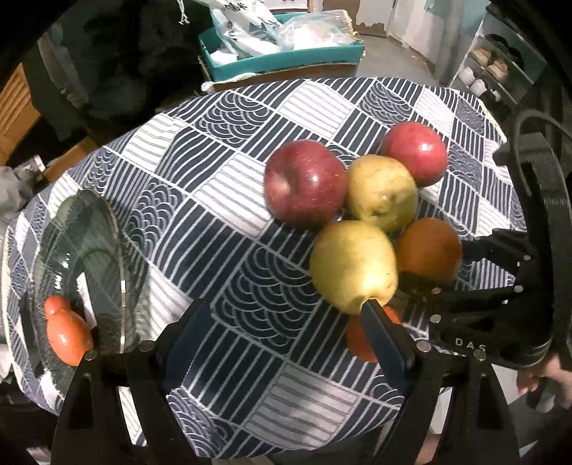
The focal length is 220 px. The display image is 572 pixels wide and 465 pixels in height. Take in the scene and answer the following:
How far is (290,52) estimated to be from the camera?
0.31 m

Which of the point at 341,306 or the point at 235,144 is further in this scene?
the point at 235,144

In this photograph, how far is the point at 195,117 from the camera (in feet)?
0.72

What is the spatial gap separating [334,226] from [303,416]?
15.4 cm

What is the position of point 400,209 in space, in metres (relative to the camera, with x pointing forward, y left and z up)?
(0.149, -0.088, 0.024)

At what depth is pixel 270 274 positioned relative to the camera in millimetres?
182

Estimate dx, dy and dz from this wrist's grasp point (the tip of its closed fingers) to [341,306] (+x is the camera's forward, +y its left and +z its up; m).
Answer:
(0.003, -0.037, -0.007)

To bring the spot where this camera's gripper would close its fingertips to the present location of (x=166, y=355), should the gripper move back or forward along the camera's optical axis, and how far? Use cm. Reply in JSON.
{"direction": "back", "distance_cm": 6.5}

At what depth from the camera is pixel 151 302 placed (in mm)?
167

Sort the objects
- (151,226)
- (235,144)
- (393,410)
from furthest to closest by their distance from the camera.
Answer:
(235,144) > (151,226) > (393,410)

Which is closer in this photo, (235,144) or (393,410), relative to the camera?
(393,410)

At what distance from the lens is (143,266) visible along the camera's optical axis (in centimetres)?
17.7

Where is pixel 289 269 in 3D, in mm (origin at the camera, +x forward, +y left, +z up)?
(186, -4, -24)

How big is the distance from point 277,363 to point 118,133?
2.867ft

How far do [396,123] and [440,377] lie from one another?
0.30m

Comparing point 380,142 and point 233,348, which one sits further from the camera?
point 380,142

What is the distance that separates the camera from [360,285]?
0.12 metres

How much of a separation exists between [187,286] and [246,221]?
7.6cm

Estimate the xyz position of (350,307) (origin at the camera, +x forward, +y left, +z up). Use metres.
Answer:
(0.129, -0.042, -0.042)

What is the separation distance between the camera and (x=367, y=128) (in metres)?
0.24

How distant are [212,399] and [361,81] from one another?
0.40 metres

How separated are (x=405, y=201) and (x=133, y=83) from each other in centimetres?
61.5

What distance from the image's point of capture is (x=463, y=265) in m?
0.19

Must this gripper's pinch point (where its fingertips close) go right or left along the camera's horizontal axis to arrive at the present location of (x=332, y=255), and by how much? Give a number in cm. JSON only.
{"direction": "right", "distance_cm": 3.1}

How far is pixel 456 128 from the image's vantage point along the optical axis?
24.6 centimetres

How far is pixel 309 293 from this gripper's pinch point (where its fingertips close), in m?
0.06

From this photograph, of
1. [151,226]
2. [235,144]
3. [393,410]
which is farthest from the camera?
[235,144]
